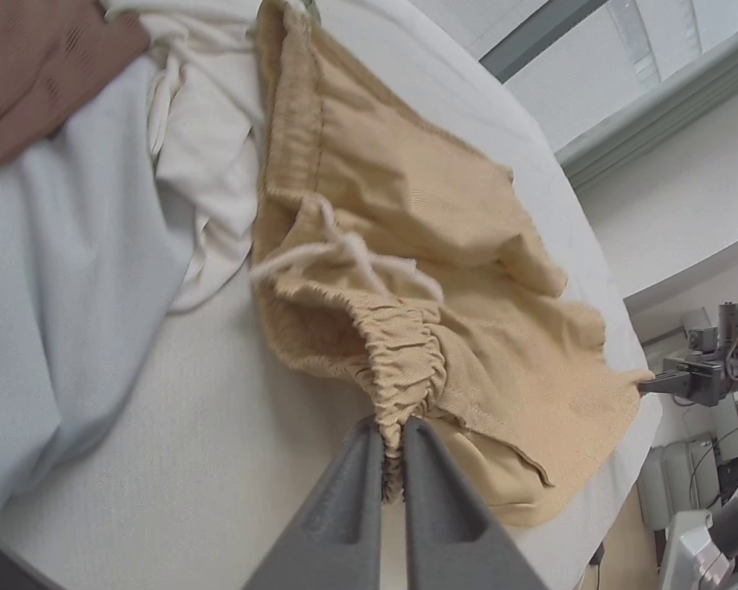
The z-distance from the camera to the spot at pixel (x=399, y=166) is 18.0 cm.
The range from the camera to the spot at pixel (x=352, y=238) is 14.9 cm.
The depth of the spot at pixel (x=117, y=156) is 10.6 cm.
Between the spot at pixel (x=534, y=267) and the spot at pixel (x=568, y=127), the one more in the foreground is the spot at pixel (x=534, y=267).
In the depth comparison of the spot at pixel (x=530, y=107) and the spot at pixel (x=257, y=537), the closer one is the spot at pixel (x=257, y=537).
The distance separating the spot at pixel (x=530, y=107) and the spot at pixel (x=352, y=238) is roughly 166.8 cm.
